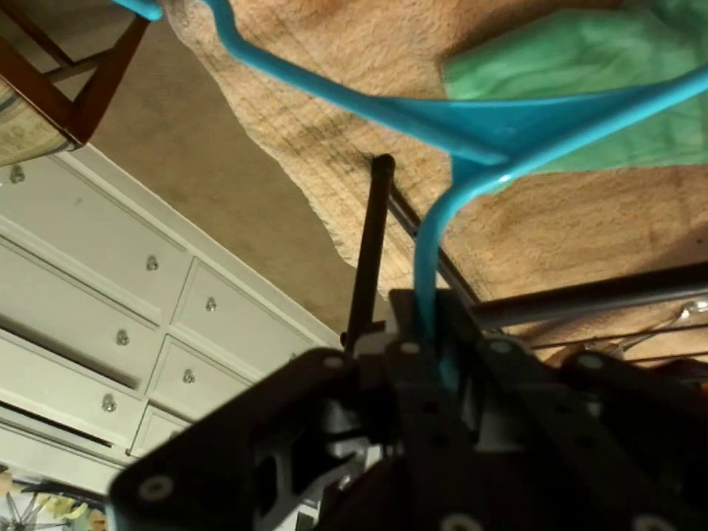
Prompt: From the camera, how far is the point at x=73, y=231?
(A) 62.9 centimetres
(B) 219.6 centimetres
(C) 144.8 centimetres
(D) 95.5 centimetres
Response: (C)

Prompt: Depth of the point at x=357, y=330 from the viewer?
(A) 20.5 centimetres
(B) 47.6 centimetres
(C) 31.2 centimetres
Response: (C)

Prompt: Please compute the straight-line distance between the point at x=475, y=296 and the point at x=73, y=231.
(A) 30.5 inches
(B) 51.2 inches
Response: (B)

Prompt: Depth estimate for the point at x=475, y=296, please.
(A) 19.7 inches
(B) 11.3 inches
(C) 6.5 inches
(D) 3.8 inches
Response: (A)

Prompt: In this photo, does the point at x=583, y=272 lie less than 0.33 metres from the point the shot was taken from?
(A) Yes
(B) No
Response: (B)

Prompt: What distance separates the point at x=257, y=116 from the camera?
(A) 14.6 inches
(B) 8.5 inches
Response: (A)

